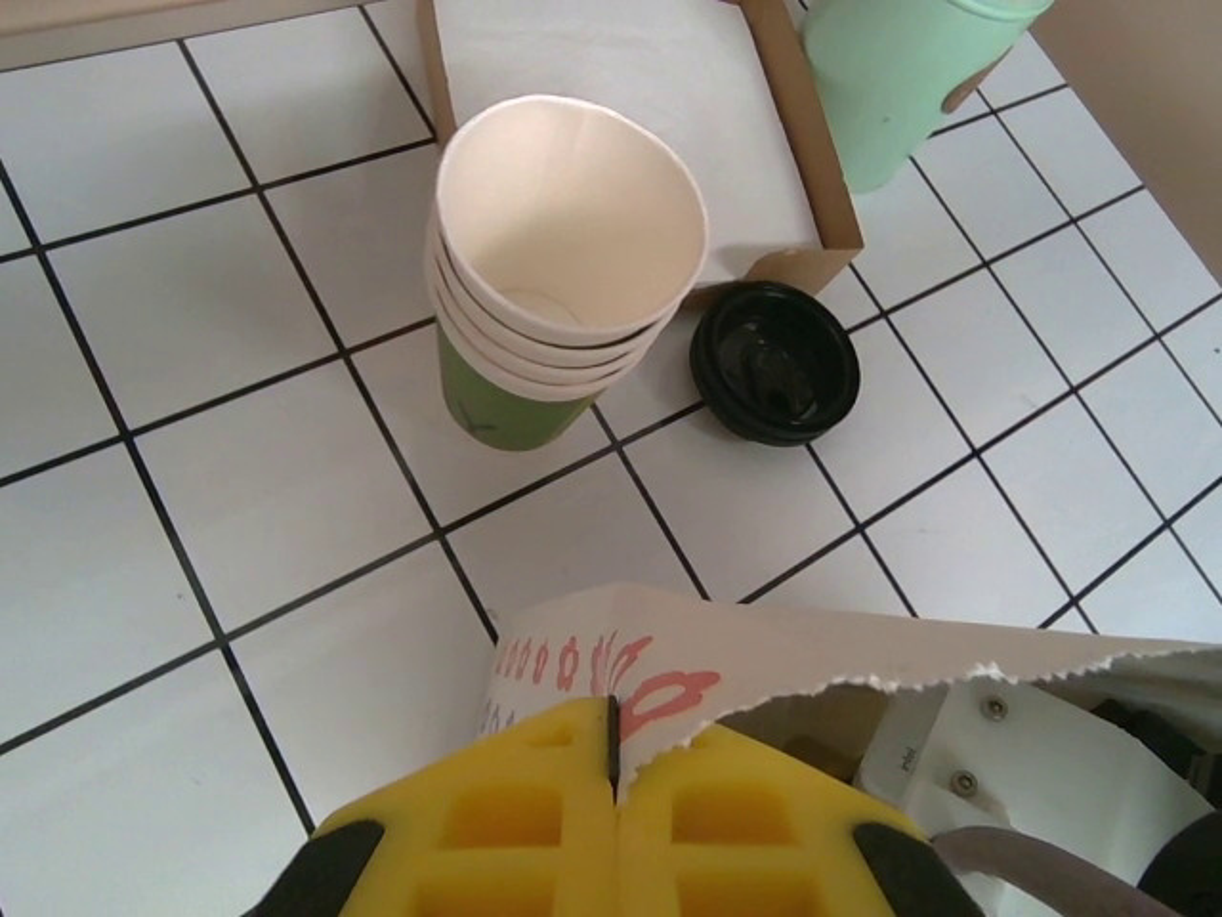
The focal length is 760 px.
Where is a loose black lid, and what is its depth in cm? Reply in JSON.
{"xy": [774, 360], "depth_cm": 40.9}
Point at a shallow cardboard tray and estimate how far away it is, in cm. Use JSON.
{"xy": [785, 115], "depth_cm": 44.8}
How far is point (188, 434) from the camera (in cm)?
33.4
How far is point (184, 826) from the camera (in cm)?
28.8
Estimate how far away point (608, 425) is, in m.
0.390
